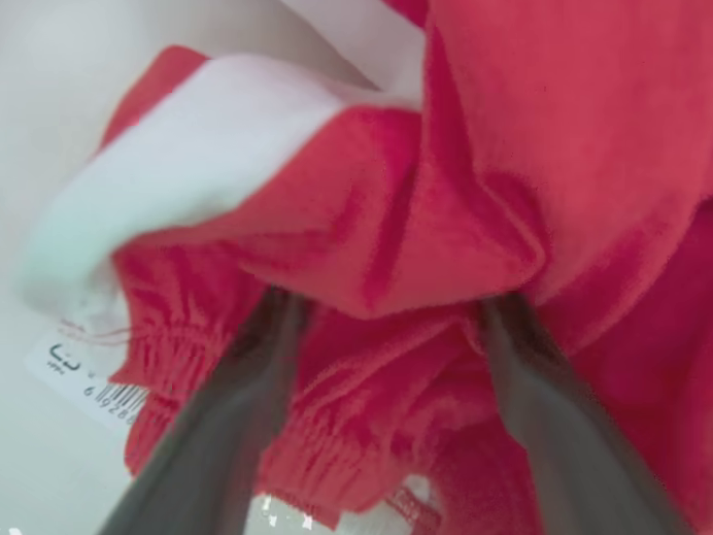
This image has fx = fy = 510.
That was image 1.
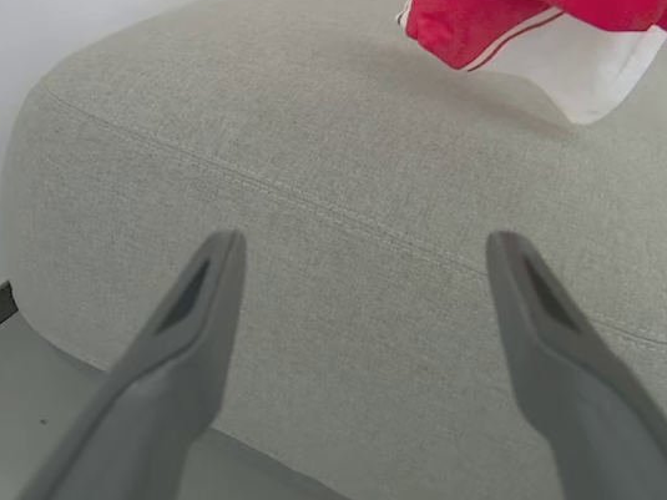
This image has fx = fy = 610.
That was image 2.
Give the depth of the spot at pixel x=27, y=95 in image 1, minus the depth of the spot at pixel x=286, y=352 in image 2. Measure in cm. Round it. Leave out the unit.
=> -28
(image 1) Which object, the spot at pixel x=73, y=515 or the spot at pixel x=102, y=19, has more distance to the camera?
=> spot at pixel x=73, y=515
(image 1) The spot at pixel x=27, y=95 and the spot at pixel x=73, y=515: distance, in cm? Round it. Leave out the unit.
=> 11
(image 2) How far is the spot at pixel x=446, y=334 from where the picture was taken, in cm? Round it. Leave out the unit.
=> 36
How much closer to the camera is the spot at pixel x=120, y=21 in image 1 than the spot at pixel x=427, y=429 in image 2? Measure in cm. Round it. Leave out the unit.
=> 27
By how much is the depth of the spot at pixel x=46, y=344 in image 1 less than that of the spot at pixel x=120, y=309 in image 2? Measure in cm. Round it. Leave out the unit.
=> 31
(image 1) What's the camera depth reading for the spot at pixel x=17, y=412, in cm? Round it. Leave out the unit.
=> 14
